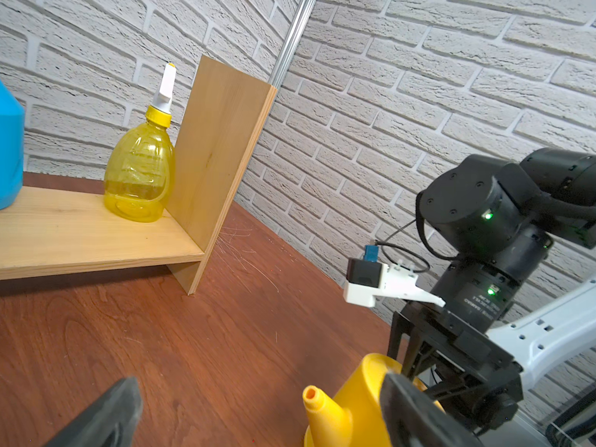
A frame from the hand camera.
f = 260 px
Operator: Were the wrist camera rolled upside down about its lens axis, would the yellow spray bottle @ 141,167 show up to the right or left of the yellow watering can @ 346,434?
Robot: right
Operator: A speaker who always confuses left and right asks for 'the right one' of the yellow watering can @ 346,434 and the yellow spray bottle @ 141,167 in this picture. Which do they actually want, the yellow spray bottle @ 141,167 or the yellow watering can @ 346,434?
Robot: the yellow spray bottle
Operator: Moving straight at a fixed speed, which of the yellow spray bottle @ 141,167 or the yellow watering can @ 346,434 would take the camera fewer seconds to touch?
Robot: the yellow watering can
